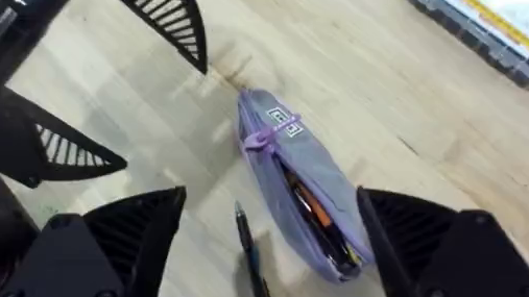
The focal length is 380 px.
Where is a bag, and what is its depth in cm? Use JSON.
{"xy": [308, 191], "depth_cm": 34.8}
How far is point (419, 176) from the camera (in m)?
0.423
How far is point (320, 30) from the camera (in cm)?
47.9
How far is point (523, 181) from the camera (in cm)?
40.8
